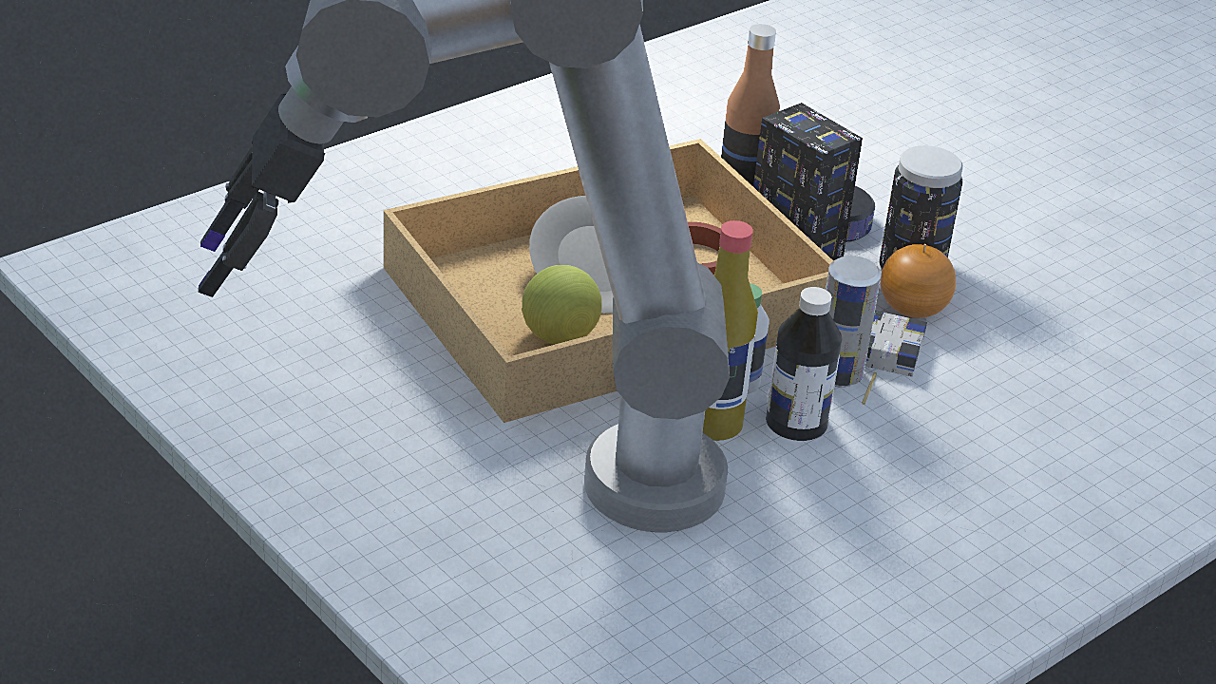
<question>quick q: the box at x=809, y=173 under 3 m from the cam? Answer yes or no.</question>
<answer>yes</answer>
<question>What is the depth value of pixel x=389, y=220? (in meters)</question>
<answer>around 2.14 m</answer>
<question>How far away does the can at x=853, y=313 sit from the point where this was shot? (in meters)</question>
<answer>around 2.01 m</answer>
<question>Looking at this photo, what's the depth of the jar at x=922, y=200? (in meters)</question>
<answer>around 2.16 m</answer>
<question>Quick one: depth of pixel x=210, y=206? (in meters)</question>
<answer>around 2.27 m</answer>
<question>In this picture, how far from the camera is pixel x=869, y=229? (in meters)</question>
<answer>around 2.31 m</answer>
